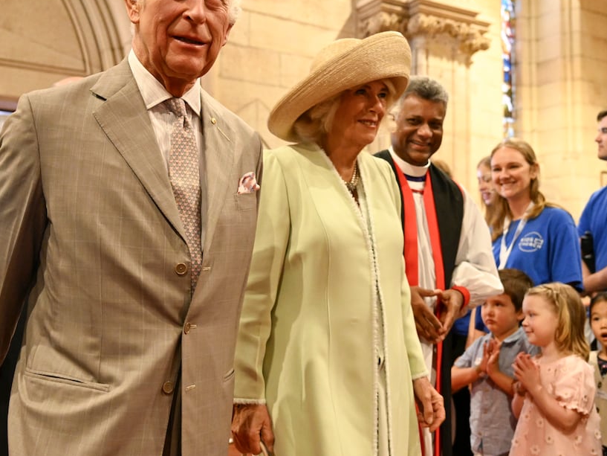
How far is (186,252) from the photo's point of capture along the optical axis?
5.47ft

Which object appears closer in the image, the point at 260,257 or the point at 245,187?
the point at 245,187

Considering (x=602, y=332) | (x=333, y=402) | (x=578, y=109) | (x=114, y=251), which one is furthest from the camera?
(x=578, y=109)

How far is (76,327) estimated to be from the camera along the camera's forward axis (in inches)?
63.0

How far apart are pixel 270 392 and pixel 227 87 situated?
5288 millimetres

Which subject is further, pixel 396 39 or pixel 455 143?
pixel 455 143

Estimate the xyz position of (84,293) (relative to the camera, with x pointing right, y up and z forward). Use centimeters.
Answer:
(-43, -13, 161)

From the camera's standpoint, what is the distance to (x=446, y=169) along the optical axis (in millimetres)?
3518

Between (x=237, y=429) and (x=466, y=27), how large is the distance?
21.2 ft

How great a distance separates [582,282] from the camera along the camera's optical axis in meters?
3.84

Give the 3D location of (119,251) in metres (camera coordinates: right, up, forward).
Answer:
(-0.36, -0.05, 1.61)

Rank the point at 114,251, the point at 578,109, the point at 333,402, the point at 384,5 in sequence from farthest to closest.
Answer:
the point at 578,109, the point at 384,5, the point at 333,402, the point at 114,251

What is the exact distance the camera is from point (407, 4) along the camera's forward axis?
25.4 ft

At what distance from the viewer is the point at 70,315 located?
5.27ft

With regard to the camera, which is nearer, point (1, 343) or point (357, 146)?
point (1, 343)

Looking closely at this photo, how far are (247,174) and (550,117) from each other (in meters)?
9.36

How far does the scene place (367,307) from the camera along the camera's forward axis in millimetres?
2235

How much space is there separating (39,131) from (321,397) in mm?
974

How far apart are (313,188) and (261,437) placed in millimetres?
691

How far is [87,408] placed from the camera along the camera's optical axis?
61.0 inches

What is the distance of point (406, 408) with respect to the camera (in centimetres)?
231

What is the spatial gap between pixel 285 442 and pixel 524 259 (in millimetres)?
2202

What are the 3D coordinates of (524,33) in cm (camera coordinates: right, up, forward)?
(297, 261, 1096)
